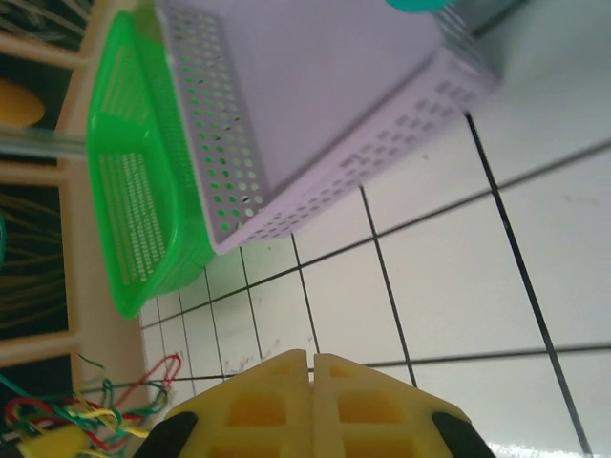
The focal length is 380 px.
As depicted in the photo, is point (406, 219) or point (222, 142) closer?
point (406, 219)

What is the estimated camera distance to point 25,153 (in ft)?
2.541

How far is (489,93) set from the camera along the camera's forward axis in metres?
0.233

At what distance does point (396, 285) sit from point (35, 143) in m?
0.829

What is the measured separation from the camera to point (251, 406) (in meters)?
0.072

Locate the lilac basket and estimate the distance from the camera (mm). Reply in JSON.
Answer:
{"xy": [315, 104], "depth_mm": 353}

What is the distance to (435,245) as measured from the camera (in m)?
0.268

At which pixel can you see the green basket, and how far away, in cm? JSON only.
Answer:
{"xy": [143, 190], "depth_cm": 63.1}

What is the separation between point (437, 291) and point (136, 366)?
72.5 cm

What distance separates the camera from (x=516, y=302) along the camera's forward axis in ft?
0.748

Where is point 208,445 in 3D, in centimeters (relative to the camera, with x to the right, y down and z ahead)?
(-1.5, 3.2, 5.6)

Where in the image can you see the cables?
(67, 415)

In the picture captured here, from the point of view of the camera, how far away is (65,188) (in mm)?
809

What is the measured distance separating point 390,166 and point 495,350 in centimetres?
14.9

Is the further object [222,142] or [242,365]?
[242,365]

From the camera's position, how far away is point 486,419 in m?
0.243

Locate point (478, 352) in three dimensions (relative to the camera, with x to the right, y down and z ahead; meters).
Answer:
(0.114, 0.079, 0.246)

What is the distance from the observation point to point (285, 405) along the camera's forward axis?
68 millimetres

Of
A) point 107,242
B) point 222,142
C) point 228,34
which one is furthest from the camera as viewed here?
point 107,242

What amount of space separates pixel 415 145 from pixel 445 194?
4.1cm
